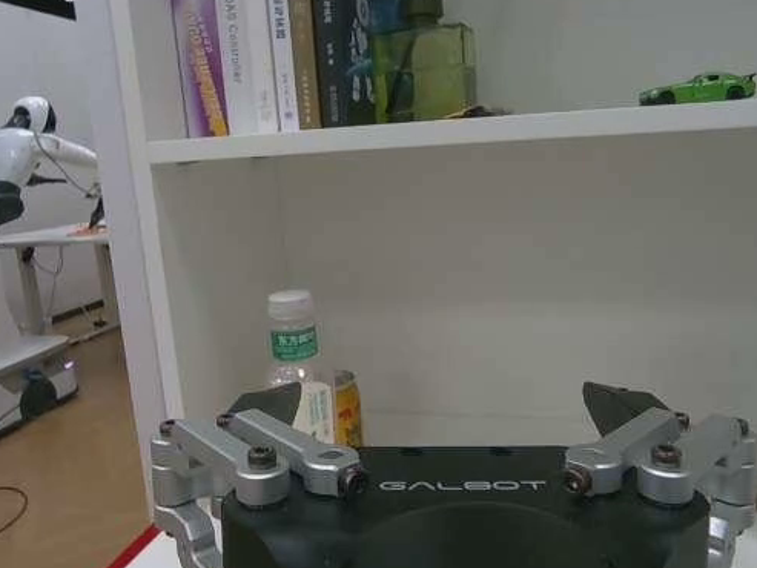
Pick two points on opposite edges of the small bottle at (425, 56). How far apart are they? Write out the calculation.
True size ≈ 9.3 cm
Opposite edges: (373, 60), (473, 53)
Size in the image = √((473 − 373)² + (60 − 53)²) = 100 px
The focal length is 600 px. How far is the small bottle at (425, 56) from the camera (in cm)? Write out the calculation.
Depth = focal length × true size ÷ size in the image = 600 × 9.3 ÷ 100 = 55.8 cm
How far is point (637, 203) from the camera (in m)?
0.652
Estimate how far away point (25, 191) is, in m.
3.903
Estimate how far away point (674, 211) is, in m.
0.645
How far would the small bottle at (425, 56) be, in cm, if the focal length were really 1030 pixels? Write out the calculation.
Depth = focal length × true size ÷ size in the image = 1030 × 9.3 ÷ 100 = 95.8 cm
